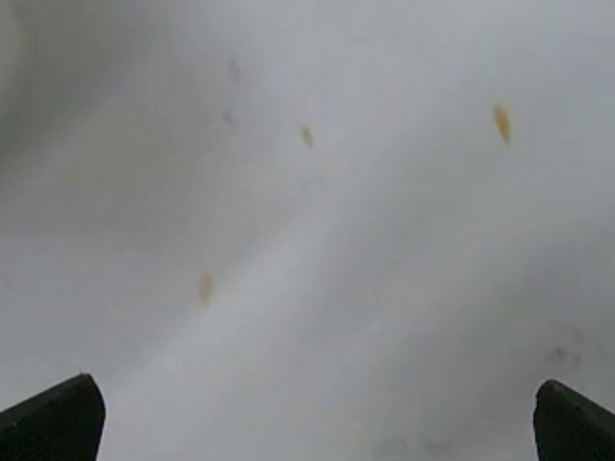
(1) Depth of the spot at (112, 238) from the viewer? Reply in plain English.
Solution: The spot at (112, 238) appears at a camera distance of 12.9 inches.
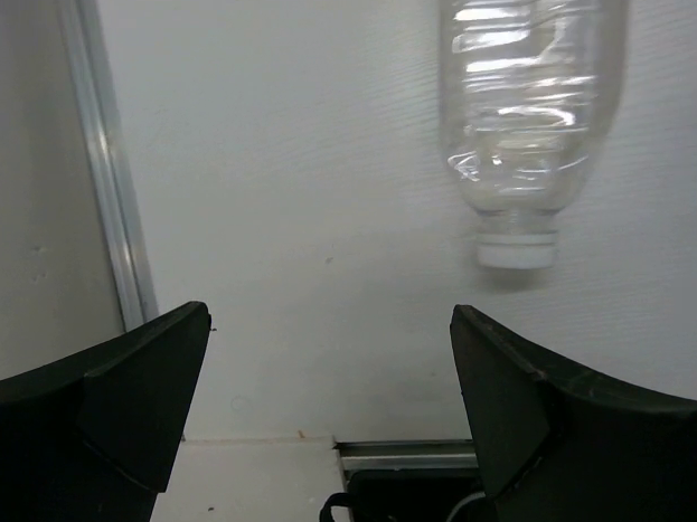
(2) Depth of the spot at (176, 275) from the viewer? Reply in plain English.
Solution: The spot at (176, 275) appears at a camera distance of 13.7 inches.
